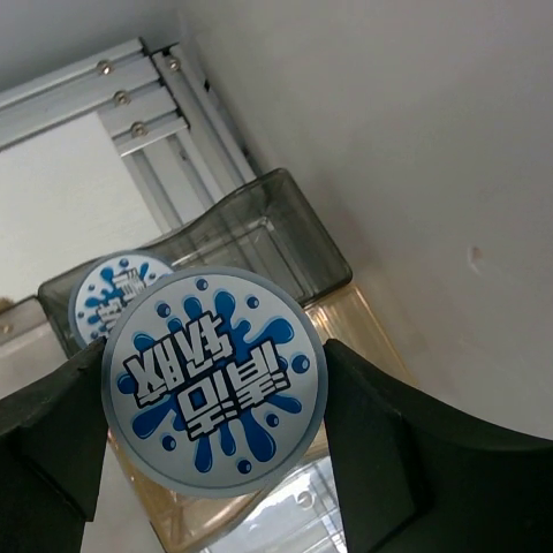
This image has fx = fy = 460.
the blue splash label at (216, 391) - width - 2 inches
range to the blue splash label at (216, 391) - 5 inches
